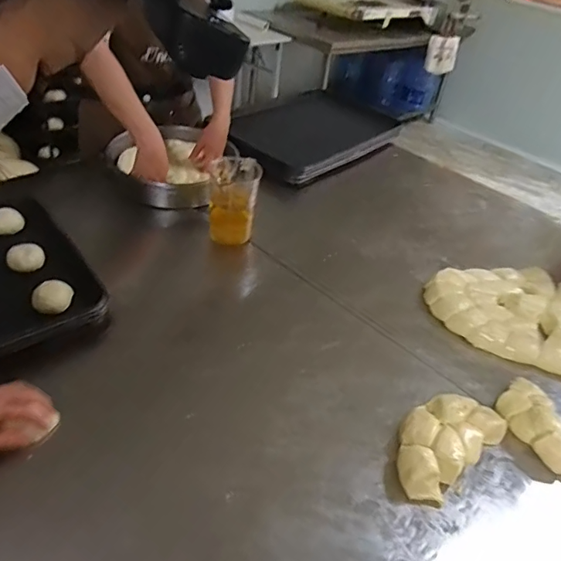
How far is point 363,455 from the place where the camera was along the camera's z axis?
673 mm

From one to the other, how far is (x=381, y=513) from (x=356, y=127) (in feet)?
5.238

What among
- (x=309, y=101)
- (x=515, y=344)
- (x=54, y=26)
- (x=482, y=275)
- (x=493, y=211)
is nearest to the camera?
(x=54, y=26)

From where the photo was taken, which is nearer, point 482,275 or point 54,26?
point 54,26

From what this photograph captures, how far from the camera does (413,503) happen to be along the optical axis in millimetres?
624

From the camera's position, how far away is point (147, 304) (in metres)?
1.191

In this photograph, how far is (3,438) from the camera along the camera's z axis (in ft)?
1.988

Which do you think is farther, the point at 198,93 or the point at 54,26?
the point at 198,93

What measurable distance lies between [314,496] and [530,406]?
1.212 feet

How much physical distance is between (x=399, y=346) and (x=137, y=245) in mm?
676

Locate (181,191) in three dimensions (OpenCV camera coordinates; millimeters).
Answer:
(-234, -212, 1103)

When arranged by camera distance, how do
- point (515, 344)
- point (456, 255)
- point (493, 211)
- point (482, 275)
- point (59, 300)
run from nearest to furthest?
1. point (59, 300)
2. point (515, 344)
3. point (482, 275)
4. point (456, 255)
5. point (493, 211)

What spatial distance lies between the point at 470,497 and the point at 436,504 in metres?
0.052

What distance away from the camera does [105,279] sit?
115.6 centimetres

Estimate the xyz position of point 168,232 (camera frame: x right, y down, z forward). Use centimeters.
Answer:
(-27.1, -11.5, 112.5)

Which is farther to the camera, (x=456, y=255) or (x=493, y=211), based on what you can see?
(x=493, y=211)

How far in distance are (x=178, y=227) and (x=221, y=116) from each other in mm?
284

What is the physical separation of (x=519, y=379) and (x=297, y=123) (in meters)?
1.230

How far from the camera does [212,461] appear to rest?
2.099 ft

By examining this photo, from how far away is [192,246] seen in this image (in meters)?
1.146

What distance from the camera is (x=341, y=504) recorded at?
610mm

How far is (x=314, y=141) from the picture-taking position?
5.799 ft

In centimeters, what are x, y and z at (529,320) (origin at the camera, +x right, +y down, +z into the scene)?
(48.5, 7.7, 90.4)
